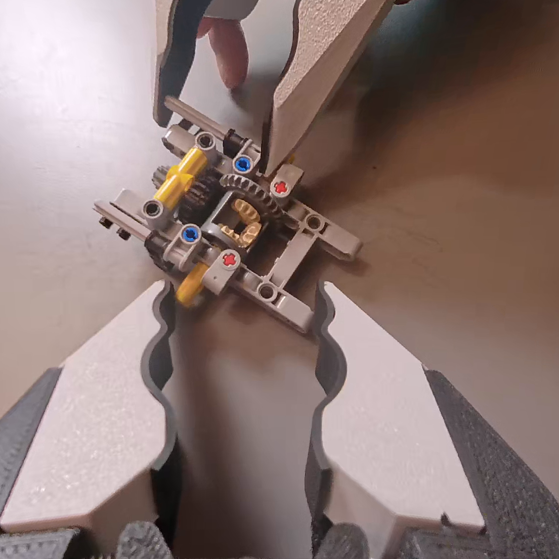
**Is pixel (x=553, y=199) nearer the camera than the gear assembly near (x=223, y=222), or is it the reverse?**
The gear assembly near (x=223, y=222).

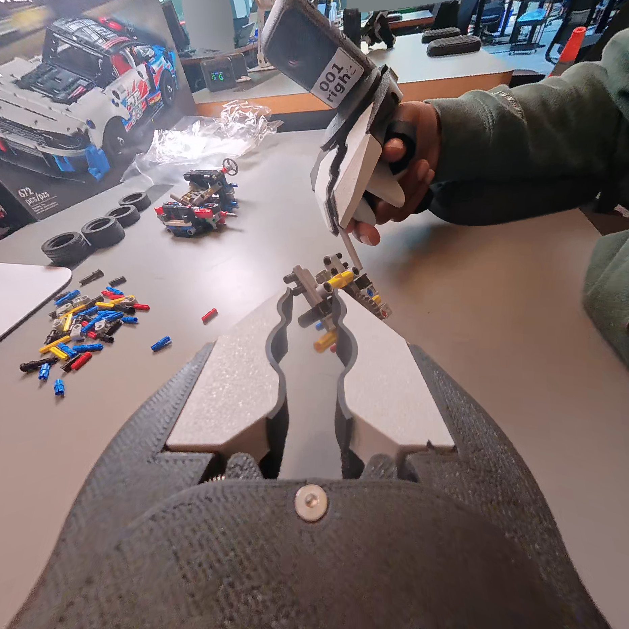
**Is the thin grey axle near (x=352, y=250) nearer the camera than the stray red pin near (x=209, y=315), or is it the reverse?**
The thin grey axle.

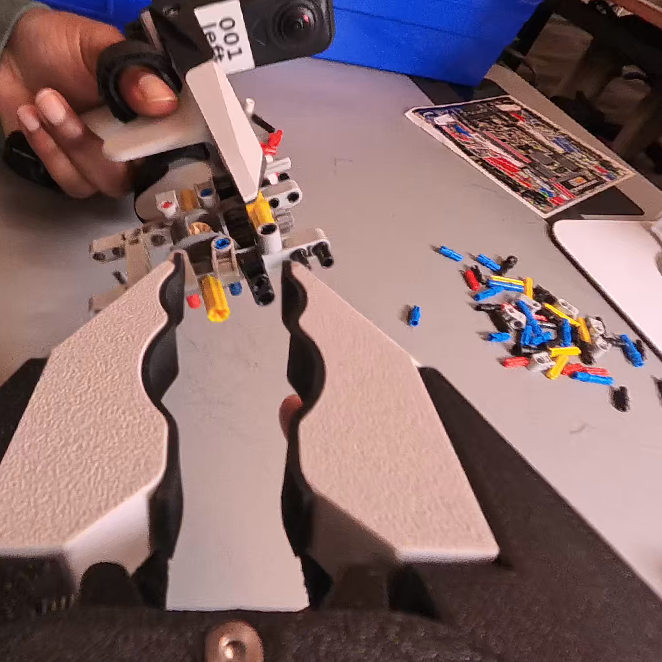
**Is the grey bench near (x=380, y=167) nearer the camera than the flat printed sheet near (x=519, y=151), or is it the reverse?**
The grey bench.

